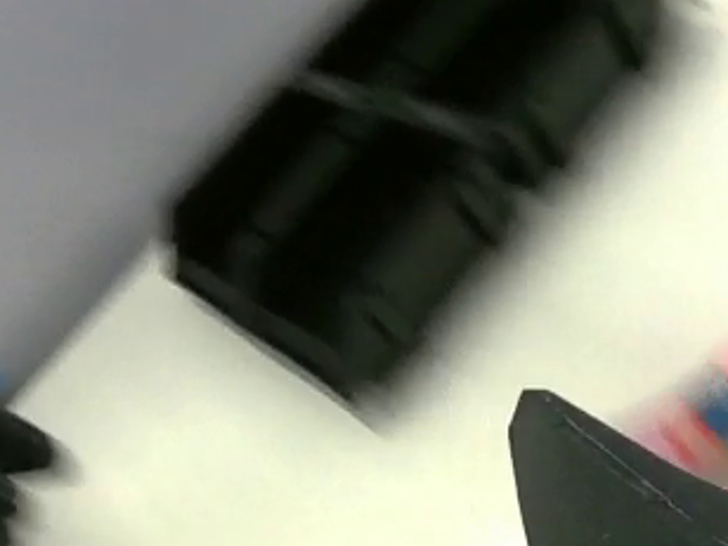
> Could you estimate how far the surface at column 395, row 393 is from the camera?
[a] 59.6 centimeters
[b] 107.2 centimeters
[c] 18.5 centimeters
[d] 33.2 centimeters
a
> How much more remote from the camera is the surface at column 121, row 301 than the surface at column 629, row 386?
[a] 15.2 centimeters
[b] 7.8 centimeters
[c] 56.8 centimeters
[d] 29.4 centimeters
d
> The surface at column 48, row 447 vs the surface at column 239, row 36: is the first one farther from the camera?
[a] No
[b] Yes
a
